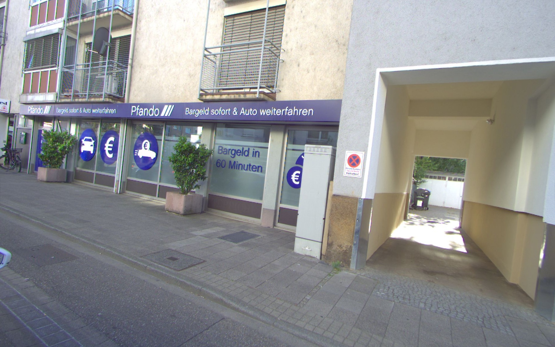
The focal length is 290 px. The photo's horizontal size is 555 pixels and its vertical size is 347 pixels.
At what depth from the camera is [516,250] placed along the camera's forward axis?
495 cm

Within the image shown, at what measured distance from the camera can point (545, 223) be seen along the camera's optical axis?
3.88 meters

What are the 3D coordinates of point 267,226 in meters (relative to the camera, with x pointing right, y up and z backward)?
(-0.26, -1.06, -6.93)

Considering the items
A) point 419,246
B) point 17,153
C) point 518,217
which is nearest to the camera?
point 518,217

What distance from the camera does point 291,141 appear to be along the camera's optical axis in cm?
717

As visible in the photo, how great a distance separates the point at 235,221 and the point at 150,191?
139 inches

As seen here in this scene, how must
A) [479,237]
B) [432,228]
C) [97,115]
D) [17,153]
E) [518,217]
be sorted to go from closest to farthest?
1. [518,217]
2. [479,237]
3. [97,115]
4. [432,228]
5. [17,153]

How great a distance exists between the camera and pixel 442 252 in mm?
6858

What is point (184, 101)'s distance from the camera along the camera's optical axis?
8.43 meters

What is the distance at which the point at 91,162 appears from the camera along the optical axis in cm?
1177

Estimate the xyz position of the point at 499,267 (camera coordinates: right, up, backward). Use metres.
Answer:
(4.57, -1.71, -5.92)

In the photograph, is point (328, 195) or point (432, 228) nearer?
point (328, 195)

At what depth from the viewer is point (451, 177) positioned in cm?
2593

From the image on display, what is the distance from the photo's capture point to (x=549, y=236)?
12.1ft

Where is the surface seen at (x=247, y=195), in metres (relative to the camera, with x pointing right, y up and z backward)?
(-0.80, -0.36, -7.41)

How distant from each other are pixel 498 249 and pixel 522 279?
4.63 ft

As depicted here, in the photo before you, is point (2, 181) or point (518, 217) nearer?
point (518, 217)

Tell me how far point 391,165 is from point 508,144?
230 cm

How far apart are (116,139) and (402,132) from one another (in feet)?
31.1

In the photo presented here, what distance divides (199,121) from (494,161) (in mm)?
7670

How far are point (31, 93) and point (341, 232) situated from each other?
14008mm

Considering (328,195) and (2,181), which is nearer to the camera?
(328,195)

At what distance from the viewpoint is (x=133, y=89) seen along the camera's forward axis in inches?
377
